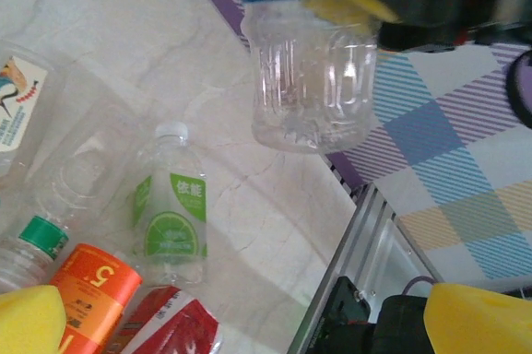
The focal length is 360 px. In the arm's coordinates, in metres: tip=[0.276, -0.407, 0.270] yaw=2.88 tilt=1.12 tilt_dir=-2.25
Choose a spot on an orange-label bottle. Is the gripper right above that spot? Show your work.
Orange-label bottle: pixel (89, 305)
Spot straight below the gripper: (28, 347)
Offset right in the image ≈ 0.019 m
Offset up in the image ≈ 0.023 m
Image right, in the arm's axes = (cos(yaw), sin(yaw)) = (cos(2.88), sin(2.88)) = (-0.966, 0.259)
Image up, in the arm's axes = (-sin(yaw), cos(yaw)) = (-0.259, -0.966)
Move = offset right * image right + offset up * image up = 0.019 * (-0.966, 0.259) + 0.023 * (-0.259, -0.966) = (-0.024, -0.017) m
Goal = tip + move = (0.276, -0.407) + (-0.024, -0.017) = (0.252, -0.424) m
Distance to move = sqrt((-0.024)^2 + (-0.017)^2) = 0.029 m
Lined up (within 0.02 m)? 0.029 >= 0.02, so no
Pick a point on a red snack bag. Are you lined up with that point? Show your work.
Red snack bag: pixel (159, 342)
Spot straight below the gripper: (28, 347)
Offset right in the image ≈ 0.071 m
Offset up in the image ≈ 0.002 m
Image right, in the arm's axes = (cos(yaw), sin(yaw)) = (cos(2.88), sin(2.88)) = (-0.966, 0.259)
Image up, in the arm's axes = (-sin(yaw), cos(yaw)) = (-0.259, -0.966)
Move = offset right * image right + offset up * image up = 0.071 * (-0.966, 0.259) + 0.002 * (-0.259, -0.966) = (-0.069, 0.016) m
Goal = tip + move = (0.276, -0.407) + (-0.069, 0.016) = (0.207, -0.391) m
Distance to move = sqrt((-0.069)^2 + 0.016^2) = 0.071 m
Lined up (within 0.02 m)? 0.071 >= 0.02, so no
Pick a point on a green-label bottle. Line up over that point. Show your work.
Green-label bottle: pixel (171, 221)
Spot straight below the gripper: (28, 347)
Offset right in the image ≈ 0.074 m
Offset up in the image ≈ 0.095 m
Image right, in the arm's axes = (cos(yaw), sin(yaw)) = (cos(2.88), sin(2.88)) = (-0.966, 0.259)
Image up, in the arm's axes = (-sin(yaw), cos(yaw)) = (-0.259, -0.966)
Move = offset right * image right + offset up * image up = 0.074 * (-0.966, 0.259) + 0.095 * (-0.259, -0.966) = (-0.096, -0.073) m
Goal = tip + move = (0.276, -0.407) + (-0.096, -0.073) = (0.180, -0.480) m
Distance to move = sqrt((-0.096)^2 + (-0.073)^2) = 0.121 m
Lined up before moving (within 0.02 m)? 0.121 >= 0.02, so no
